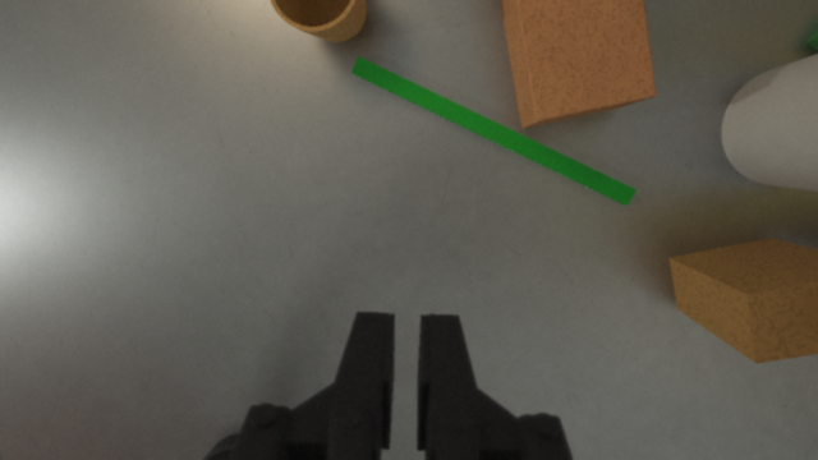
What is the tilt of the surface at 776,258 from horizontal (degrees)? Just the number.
90
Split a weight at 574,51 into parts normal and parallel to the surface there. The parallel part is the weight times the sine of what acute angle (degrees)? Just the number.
0
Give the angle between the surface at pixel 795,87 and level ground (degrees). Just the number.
88
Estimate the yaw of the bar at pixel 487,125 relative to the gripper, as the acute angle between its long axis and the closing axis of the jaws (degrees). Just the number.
24
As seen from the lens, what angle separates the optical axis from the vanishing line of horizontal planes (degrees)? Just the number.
79
